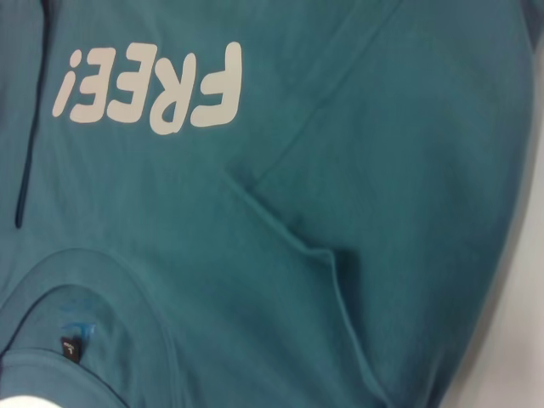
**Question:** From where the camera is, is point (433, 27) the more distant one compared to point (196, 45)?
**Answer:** no

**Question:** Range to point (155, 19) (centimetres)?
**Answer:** roughly 34.4 centimeters

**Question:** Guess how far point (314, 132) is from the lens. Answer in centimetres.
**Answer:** roughly 26.4 centimeters

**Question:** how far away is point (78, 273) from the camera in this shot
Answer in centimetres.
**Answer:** roughly 34.7 centimeters

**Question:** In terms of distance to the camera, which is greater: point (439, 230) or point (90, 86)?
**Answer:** point (90, 86)

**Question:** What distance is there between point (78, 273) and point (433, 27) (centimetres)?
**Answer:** roughly 26.4 centimeters

